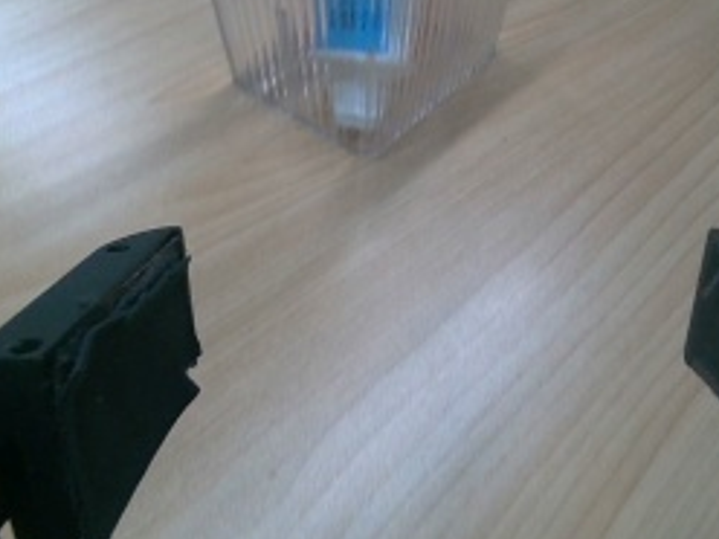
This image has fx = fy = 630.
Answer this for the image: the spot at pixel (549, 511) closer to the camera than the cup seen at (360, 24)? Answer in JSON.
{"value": true}
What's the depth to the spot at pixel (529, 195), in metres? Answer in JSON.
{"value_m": 0.240}
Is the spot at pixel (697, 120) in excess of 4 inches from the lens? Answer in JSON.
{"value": true}
